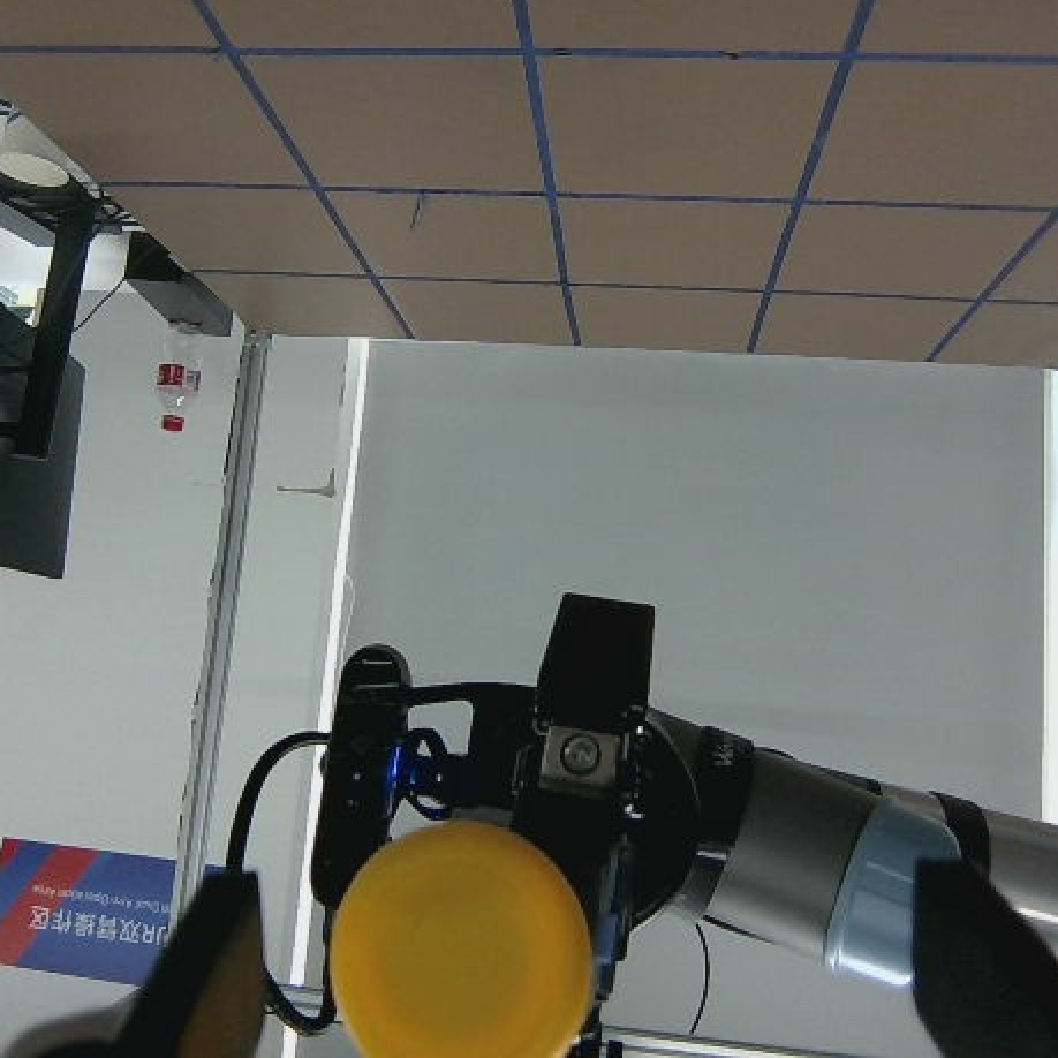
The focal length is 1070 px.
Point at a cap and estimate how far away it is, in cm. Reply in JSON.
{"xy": [462, 941], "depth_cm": 16.5}
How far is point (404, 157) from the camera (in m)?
1.008
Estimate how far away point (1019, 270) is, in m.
1.137
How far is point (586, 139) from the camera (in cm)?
94.6
